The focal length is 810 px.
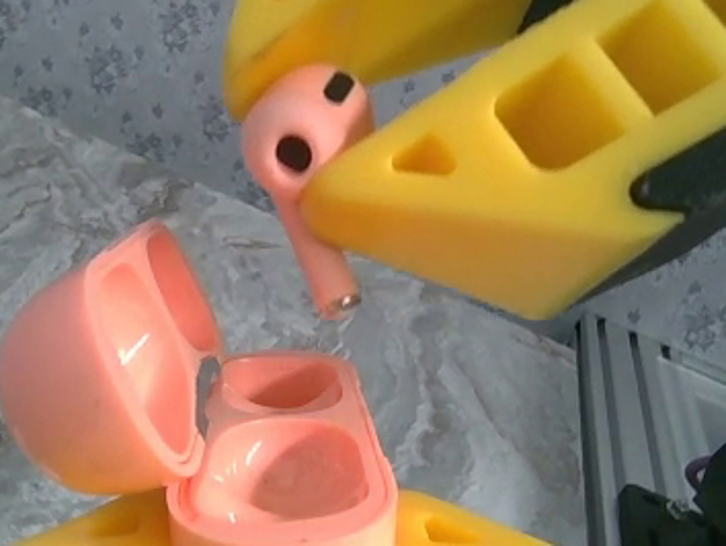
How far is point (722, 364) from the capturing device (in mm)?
740

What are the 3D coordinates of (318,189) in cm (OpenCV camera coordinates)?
(-0.5, -1.0, 9.2)

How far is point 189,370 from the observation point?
0.090 m

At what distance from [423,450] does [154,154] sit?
40.0 centimetres

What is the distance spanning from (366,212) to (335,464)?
0.028 m

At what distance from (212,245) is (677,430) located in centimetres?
37.7

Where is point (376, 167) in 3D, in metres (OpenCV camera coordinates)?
(0.001, -0.012, 0.090)

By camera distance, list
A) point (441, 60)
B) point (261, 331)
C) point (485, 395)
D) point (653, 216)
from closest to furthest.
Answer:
point (653, 216) → point (441, 60) → point (261, 331) → point (485, 395)

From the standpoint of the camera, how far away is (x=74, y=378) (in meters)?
0.063

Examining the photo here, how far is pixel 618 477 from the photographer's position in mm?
564

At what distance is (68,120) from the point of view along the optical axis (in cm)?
74.6

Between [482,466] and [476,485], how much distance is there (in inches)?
0.74

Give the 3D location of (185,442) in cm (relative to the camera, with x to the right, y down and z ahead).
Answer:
(-1.7, 1.6, 7.4)

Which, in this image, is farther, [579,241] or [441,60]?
[441,60]

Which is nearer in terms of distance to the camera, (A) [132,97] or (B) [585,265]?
(B) [585,265]

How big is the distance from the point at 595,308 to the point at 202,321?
0.675 meters

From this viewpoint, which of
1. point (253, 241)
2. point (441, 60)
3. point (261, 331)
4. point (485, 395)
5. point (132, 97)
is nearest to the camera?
point (441, 60)

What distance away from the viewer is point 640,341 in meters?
0.731

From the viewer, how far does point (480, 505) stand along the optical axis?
49.0 centimetres

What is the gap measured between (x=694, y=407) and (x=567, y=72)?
2.110ft

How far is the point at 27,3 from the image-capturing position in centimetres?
69.7

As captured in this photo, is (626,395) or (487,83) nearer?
(487,83)

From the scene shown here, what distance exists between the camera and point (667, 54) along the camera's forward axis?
8.8 centimetres
